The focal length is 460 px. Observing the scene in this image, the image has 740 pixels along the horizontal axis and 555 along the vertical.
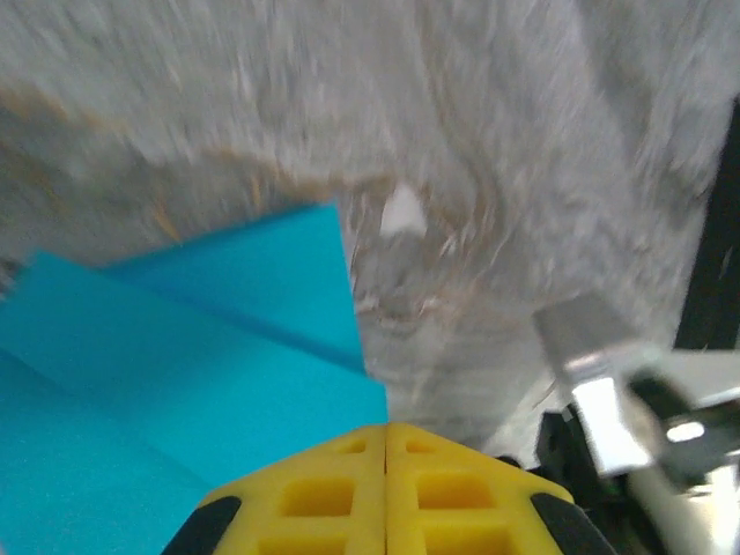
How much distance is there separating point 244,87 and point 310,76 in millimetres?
20

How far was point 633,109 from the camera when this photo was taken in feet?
0.827

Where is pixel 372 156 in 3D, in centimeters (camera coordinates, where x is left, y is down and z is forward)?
(0.1, -3.8, 14.1)

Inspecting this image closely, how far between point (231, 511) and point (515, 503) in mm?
38

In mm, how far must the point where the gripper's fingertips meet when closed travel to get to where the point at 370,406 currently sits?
50

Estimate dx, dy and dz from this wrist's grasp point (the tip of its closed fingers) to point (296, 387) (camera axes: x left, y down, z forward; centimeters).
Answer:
(2.3, -0.5, 3.2)

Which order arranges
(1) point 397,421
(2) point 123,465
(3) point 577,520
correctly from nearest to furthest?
(3) point 577,520, (2) point 123,465, (1) point 397,421

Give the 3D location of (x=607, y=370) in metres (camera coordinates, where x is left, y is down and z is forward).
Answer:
(-0.061, 0.024, 0.118)

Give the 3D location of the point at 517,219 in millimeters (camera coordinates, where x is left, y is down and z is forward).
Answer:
(-62, -26, 197)

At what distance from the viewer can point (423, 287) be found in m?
0.166

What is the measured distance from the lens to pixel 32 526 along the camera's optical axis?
9.7cm

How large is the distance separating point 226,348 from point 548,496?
7.8cm

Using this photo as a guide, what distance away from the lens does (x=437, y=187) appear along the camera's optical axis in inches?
6.37

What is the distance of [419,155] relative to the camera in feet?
0.504

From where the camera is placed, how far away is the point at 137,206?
10.1 centimetres

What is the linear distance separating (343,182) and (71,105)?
69mm

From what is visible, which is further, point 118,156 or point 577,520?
point 118,156

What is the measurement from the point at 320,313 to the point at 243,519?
2.94 inches

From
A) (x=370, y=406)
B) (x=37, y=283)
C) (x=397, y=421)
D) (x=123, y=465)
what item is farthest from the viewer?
(x=397, y=421)

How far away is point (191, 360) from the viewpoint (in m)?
0.105

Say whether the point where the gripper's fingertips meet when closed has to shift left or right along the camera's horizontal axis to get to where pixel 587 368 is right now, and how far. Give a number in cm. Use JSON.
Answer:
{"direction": "right", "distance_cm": 5.5}

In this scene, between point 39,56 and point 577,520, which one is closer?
point 577,520

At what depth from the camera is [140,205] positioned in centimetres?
10.1

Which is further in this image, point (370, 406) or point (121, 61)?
point (370, 406)

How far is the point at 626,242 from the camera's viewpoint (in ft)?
0.910

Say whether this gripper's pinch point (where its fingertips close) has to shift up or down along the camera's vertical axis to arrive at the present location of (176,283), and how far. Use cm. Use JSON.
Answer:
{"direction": "up", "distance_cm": 3.4}

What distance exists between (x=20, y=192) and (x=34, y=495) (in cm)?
6.4
